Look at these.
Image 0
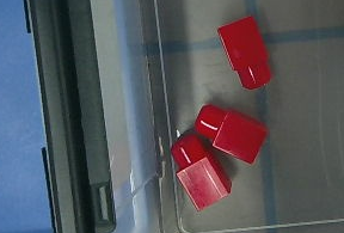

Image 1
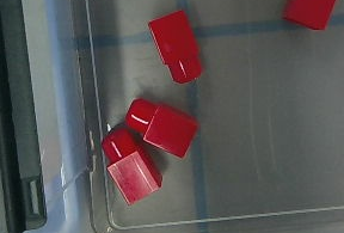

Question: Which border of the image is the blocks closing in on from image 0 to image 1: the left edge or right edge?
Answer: Left edge.

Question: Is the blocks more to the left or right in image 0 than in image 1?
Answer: Right.

